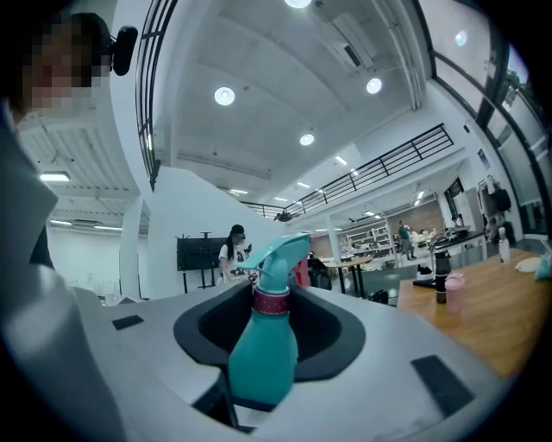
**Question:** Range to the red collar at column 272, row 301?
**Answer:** 8.5 cm

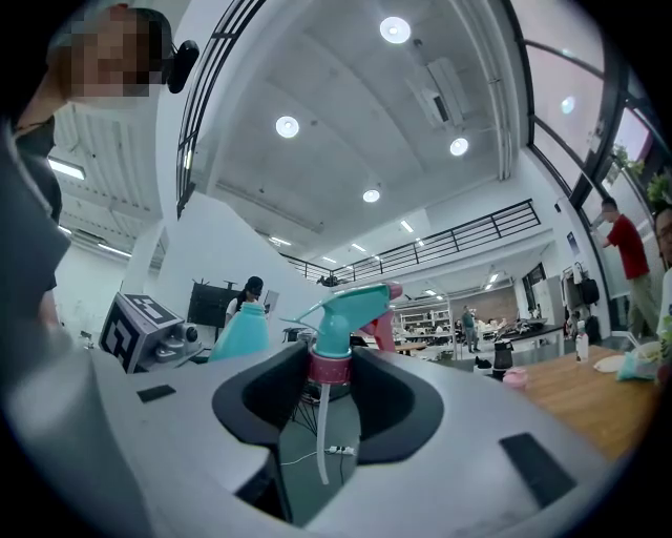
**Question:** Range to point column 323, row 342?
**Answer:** 9.5 cm

